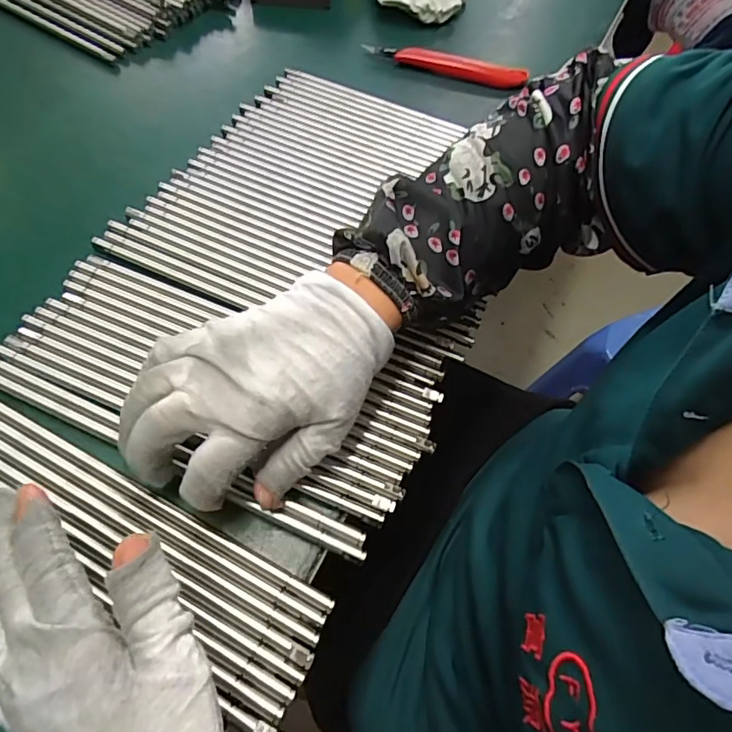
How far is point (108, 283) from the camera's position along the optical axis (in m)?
0.335

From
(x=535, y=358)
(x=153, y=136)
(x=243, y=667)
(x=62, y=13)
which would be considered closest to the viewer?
(x=243, y=667)

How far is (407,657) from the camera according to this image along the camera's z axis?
1.216 ft

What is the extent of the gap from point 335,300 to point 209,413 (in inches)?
3.28

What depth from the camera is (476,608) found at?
0.327m

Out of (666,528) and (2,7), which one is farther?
(2,7)

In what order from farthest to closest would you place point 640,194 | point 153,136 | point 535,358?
point 535,358 > point 153,136 > point 640,194

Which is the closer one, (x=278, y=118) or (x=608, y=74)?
(x=608, y=74)

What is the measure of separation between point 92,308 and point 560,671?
1.021 ft

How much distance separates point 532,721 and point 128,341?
282mm

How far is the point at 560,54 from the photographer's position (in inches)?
21.50

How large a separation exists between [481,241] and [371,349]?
0.277ft

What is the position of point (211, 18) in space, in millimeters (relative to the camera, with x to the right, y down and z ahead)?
(-151, -338, 507)

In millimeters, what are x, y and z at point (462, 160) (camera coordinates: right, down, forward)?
(52, -112, 291)

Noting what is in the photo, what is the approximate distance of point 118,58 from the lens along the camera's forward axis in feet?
1.503

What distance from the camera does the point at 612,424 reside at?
0.247 m

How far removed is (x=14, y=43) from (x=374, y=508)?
1.692 ft

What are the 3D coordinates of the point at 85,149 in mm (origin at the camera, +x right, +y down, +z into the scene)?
(-221, -170, 408)

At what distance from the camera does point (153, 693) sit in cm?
18.1

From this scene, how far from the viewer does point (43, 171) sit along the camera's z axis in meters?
0.394

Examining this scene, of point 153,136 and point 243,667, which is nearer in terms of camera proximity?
point 243,667

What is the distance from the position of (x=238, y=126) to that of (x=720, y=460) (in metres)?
0.394

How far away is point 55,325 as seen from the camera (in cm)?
31.6
